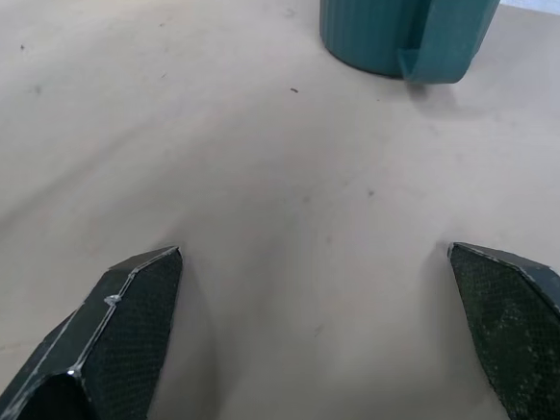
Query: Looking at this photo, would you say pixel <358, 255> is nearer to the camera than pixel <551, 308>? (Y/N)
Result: N
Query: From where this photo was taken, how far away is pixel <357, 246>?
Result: Estimated at 107 mm.
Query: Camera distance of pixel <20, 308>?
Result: It's 95 mm away.
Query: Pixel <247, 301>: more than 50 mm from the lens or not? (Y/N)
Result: Y
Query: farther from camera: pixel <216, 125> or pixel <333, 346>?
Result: Pixel <216, 125> is further.
